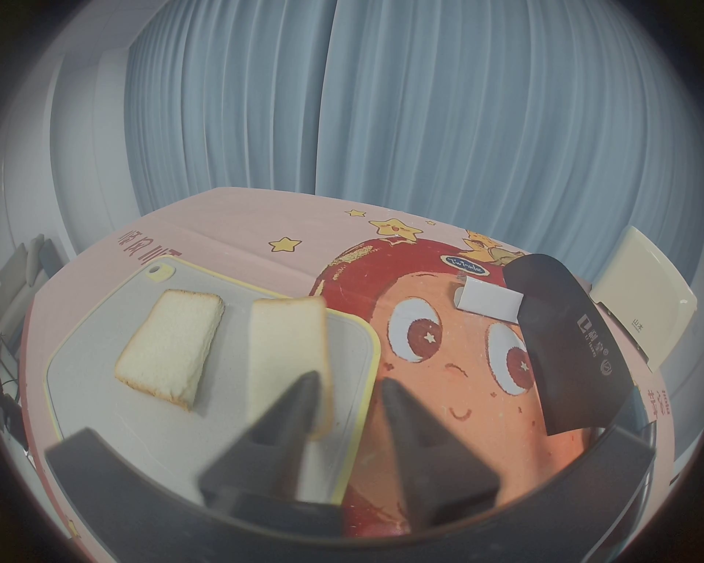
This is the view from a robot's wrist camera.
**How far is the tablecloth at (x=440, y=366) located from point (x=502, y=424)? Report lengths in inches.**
About 2.1 inches, straight-line.

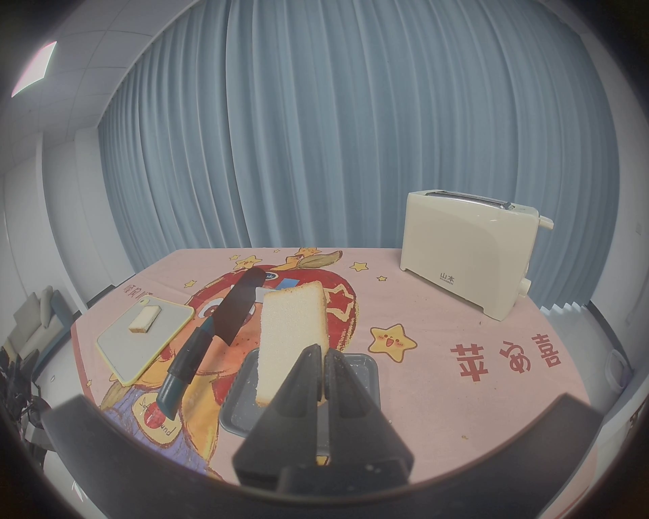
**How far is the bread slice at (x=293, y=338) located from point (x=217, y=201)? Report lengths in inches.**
About 50.7 inches, straight-line.

